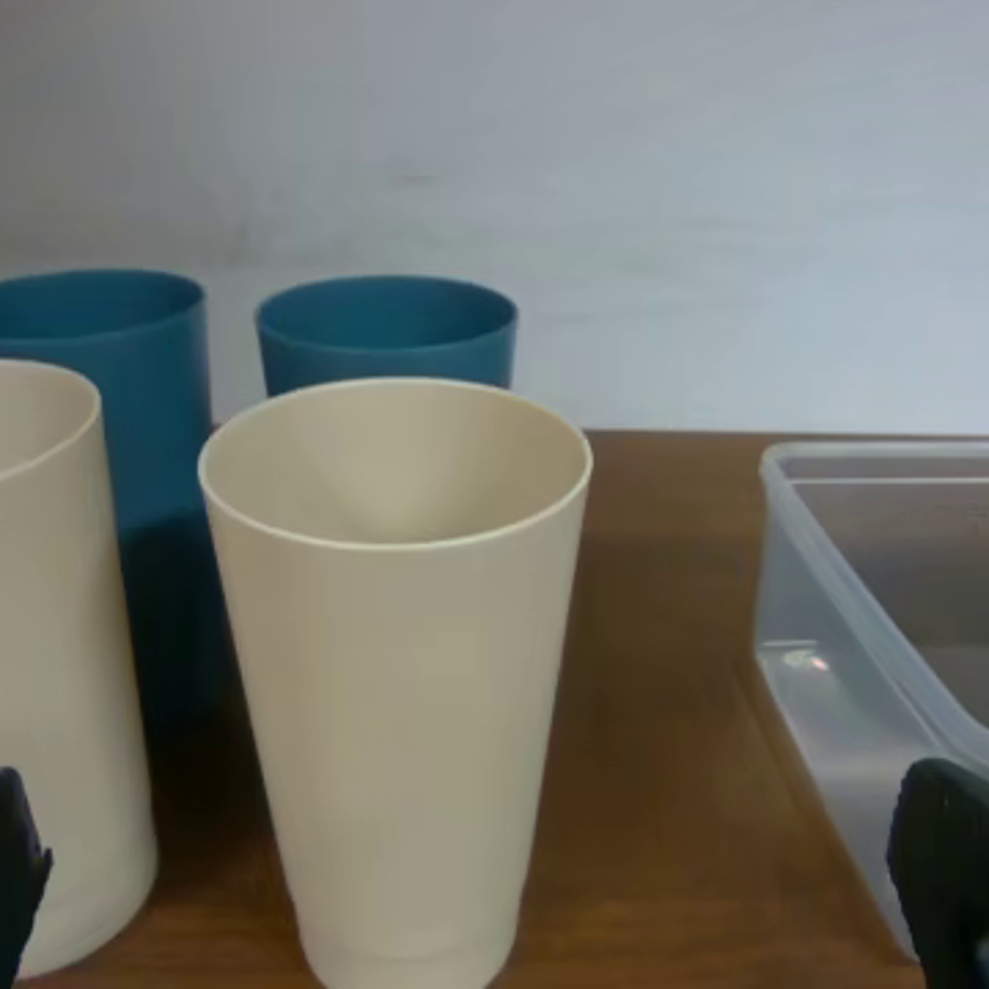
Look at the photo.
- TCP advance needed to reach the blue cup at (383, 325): 27 centimetres
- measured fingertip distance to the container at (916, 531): 35 centimetres
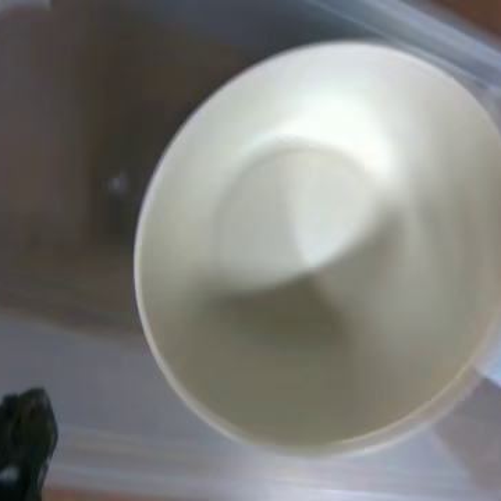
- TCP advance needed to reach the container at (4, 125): 14 centimetres
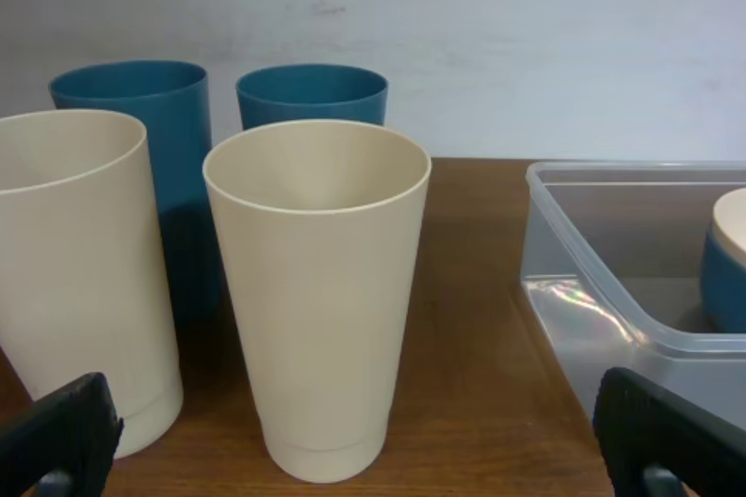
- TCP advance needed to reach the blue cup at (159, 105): 20 centimetres
